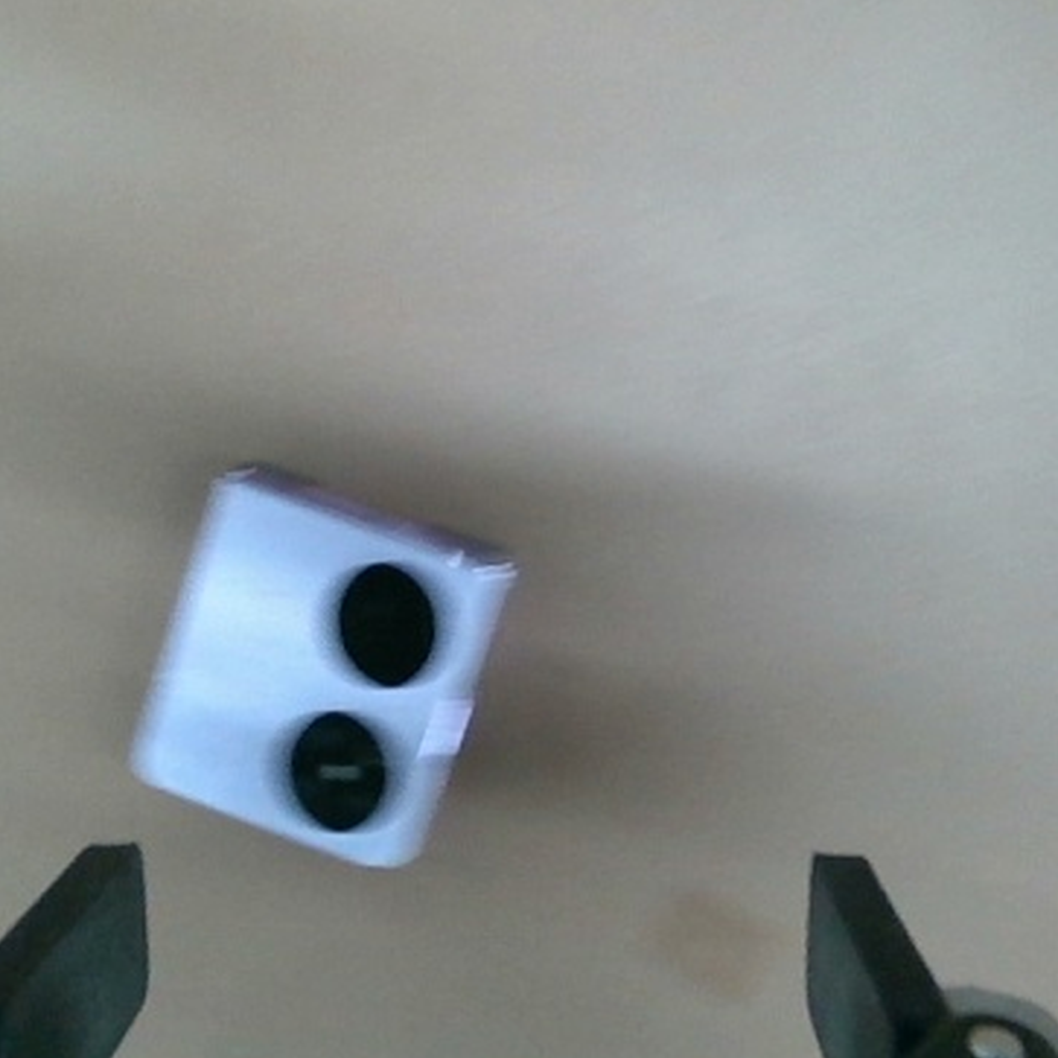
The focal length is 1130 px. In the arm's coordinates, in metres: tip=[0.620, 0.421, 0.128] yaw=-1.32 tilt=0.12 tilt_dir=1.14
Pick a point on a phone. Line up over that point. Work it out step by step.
Phone: at (322, 668)
Where the gripper would land: (562, 674)
Offset right in the picture: about -0.057 m
Offset up in the picture: about 0.005 m
Picture right, in the arm's axes = (cos(yaw), sin(yaw)) = (cos(-1.32), sin(-1.32)) = (0.248, -0.969)
Picture up, in the arm's axes = (-sin(yaw), cos(yaw)) = (0.969, 0.248)
Move = offset right * picture right + offset up * picture up = -0.057 * (0.248, -0.969) + 0.005 * (0.969, 0.248) = (-0.009, 0.056) m
Target = tip + move = (0.620, 0.421) + (-0.009, 0.056) = (0.611, 0.477) m
Length of the move = sqrt((-0.009)^2 + 0.056^2) = 0.057 m
Lined up before the move (within 0.02 m)? 0.057 >= 0.02, so no
